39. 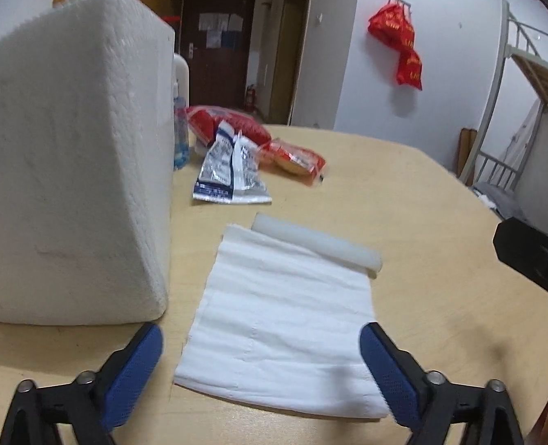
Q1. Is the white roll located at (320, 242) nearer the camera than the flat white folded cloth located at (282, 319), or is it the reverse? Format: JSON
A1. {"answer": "flat white folded cloth"}

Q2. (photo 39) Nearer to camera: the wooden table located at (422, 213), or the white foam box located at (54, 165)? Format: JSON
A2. {"answer": "white foam box"}

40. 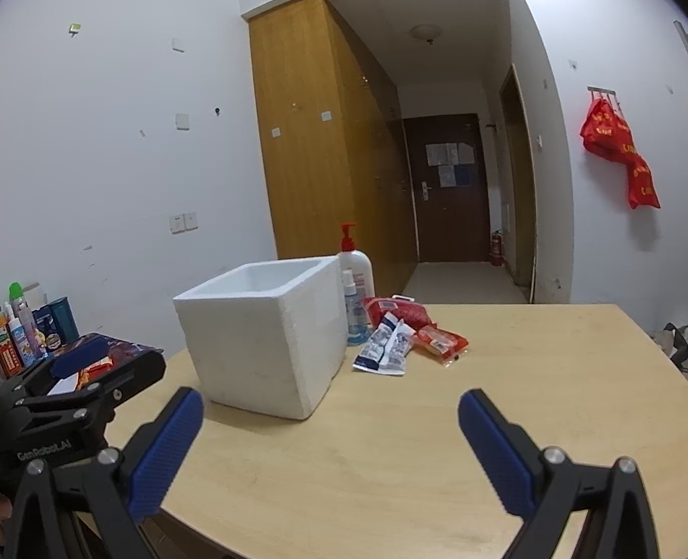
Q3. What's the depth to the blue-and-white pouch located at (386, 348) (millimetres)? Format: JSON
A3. {"answer_mm": 454}

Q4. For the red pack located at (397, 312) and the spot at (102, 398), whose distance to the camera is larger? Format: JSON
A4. {"answer": "red pack located at (397, 312)"}

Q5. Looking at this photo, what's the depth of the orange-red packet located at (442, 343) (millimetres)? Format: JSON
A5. {"answer_mm": 442}

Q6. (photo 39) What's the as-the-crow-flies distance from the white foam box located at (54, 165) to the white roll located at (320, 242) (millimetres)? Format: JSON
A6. {"answer_mm": 179}

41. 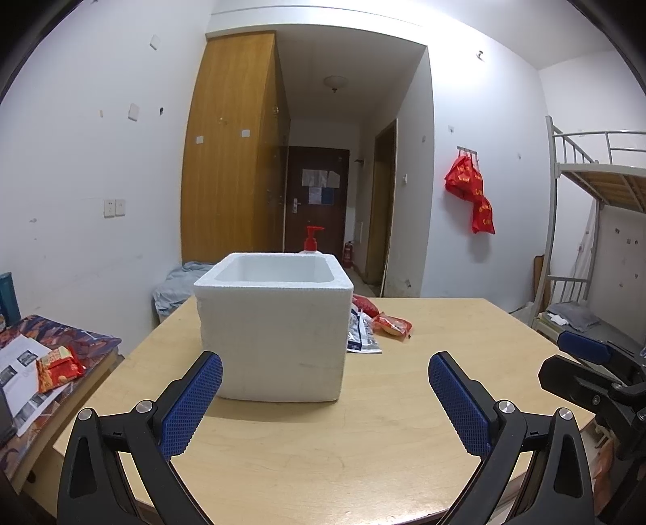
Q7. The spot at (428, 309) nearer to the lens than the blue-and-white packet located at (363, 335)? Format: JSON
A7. {"answer": false}

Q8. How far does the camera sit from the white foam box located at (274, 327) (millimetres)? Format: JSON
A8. {"answer_mm": 260}

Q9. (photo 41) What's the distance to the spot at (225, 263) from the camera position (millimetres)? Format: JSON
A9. {"answer_mm": 335}

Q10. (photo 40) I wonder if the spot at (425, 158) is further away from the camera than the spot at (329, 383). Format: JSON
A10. {"answer": true}

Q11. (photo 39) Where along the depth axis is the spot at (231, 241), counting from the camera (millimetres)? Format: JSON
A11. {"answer_mm": 193}

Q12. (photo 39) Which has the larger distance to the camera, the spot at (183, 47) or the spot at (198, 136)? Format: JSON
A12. {"answer": "spot at (183, 47)"}

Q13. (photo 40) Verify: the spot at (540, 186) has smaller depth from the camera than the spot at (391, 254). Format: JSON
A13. {"answer": true}

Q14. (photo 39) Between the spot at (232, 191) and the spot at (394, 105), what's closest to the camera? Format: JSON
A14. {"answer": "spot at (232, 191)"}

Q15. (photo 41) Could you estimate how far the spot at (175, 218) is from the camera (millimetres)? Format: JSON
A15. {"answer_mm": 1535}

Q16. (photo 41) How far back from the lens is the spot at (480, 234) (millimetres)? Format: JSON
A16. {"answer_mm": 1715}

